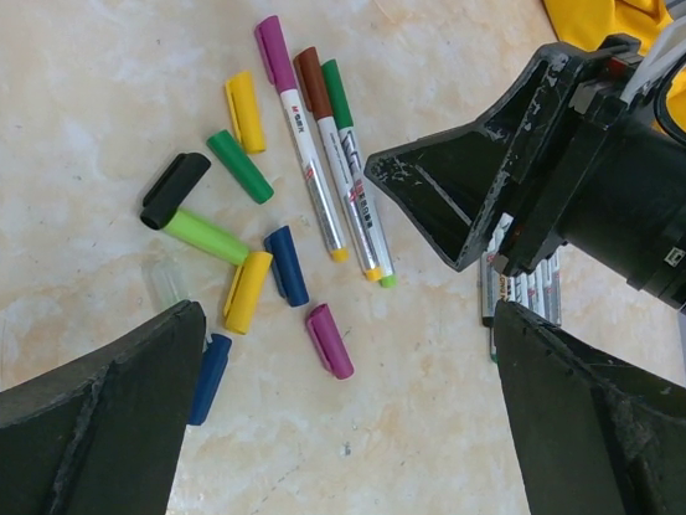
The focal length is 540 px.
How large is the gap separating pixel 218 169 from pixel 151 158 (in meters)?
0.03

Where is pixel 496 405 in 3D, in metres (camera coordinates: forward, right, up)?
(0.398, 0.114, -0.109)

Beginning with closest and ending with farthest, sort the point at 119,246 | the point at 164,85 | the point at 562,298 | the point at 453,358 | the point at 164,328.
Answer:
the point at 164,328, the point at 119,246, the point at 164,85, the point at 453,358, the point at 562,298

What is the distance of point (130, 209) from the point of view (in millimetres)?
236

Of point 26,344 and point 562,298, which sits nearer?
point 26,344

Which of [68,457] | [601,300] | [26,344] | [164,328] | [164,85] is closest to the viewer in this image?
[68,457]

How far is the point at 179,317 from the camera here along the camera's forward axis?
12.9 centimetres

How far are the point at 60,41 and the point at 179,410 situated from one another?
17.9cm

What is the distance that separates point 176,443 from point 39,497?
0.06 m

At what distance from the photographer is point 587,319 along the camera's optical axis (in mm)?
516

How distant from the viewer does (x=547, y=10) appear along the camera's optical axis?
557 millimetres

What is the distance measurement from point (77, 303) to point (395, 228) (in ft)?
0.65

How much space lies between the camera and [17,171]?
208 millimetres

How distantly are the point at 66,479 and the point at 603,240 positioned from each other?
197mm

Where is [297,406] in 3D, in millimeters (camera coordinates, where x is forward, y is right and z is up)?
(280, -24, -77)

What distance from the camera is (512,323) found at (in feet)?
0.43

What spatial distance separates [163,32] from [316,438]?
8.64 inches

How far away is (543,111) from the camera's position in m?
0.19

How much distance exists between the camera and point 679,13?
0.17m

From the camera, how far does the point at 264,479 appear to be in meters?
0.26

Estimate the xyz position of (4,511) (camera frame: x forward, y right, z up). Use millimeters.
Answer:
(64, -41, -30)

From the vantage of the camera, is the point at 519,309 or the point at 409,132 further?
the point at 409,132
